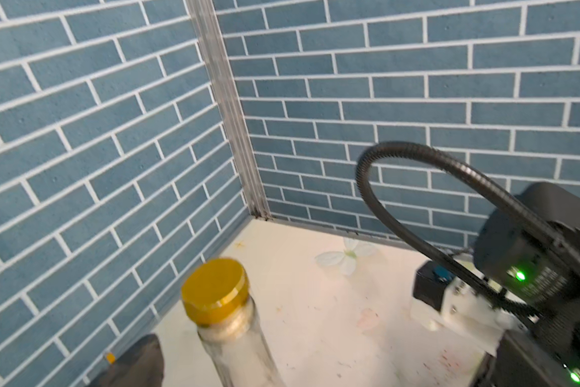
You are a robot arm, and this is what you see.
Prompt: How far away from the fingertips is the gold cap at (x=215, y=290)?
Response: 0.073m

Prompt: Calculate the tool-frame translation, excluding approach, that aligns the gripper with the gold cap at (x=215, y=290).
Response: left by 0.050m, down by 0.032m

